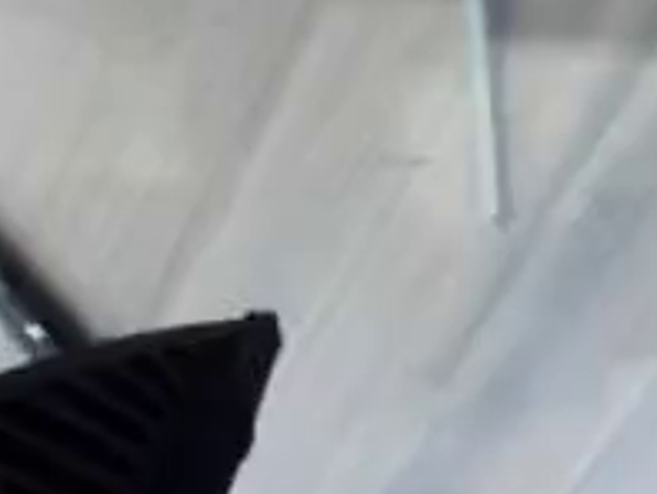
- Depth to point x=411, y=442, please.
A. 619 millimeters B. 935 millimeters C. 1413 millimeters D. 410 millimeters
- D. 410 millimeters
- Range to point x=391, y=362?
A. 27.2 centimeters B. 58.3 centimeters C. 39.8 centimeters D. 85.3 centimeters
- C. 39.8 centimeters
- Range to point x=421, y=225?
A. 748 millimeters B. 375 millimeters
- B. 375 millimeters
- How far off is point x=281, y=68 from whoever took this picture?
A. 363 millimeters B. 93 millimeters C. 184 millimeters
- A. 363 millimeters
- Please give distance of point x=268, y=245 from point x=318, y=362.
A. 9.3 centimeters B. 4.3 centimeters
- B. 4.3 centimeters
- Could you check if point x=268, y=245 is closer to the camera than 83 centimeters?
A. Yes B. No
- A. Yes
